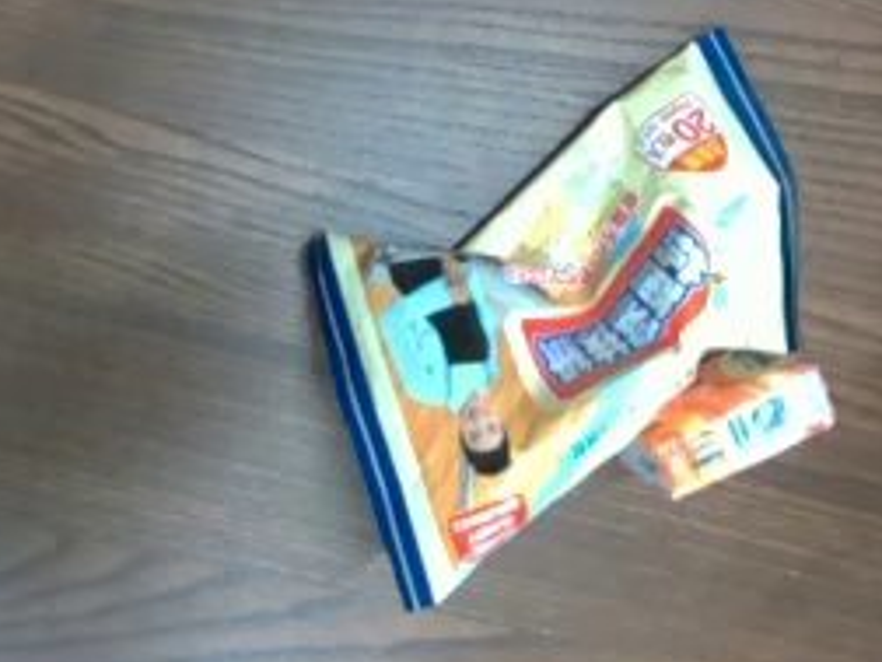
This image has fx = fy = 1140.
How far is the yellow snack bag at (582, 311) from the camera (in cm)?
45.4
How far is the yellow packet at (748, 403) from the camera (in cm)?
43.4
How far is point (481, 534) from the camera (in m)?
0.390
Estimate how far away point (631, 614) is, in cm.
47.1
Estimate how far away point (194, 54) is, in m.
0.449
